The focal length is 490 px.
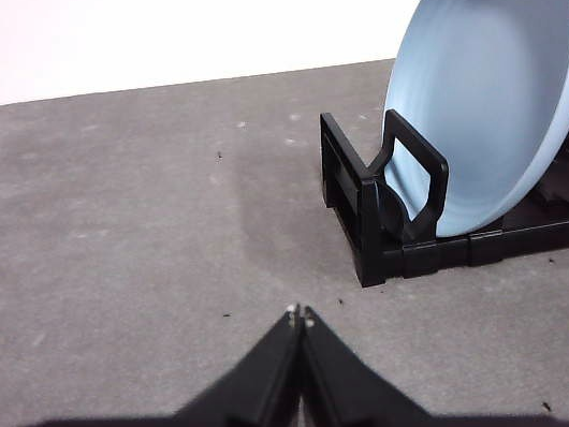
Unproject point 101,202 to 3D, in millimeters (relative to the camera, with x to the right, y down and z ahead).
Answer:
(-164, -10, 444)

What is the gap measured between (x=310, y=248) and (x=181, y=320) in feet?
0.35

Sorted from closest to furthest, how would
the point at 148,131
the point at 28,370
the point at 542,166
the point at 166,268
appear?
the point at 542,166
the point at 28,370
the point at 166,268
the point at 148,131

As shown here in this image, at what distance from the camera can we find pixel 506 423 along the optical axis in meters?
0.06

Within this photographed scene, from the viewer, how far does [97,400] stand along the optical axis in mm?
259

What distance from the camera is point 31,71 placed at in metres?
0.71

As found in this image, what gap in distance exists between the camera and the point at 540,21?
0.28 metres

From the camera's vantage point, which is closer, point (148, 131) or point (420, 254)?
point (420, 254)

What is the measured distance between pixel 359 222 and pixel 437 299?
0.07 meters

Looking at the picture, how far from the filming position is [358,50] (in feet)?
2.51

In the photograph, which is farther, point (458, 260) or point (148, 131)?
point (148, 131)

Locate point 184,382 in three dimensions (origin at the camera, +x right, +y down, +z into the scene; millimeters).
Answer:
(-54, 91, 264)

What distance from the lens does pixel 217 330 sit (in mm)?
295

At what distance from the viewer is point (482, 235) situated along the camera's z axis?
0.32 metres

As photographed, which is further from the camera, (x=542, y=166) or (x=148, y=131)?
(x=148, y=131)

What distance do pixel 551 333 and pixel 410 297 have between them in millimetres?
79

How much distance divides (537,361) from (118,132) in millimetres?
499

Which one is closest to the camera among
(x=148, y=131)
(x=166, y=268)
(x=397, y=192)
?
(x=166, y=268)

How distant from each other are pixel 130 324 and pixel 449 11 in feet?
1.04

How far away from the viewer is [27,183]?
487mm

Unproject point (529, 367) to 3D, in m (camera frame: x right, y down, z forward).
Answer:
(0.128, 0.081, 0.250)

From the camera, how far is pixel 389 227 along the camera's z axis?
0.32 m

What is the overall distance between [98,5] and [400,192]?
0.53m
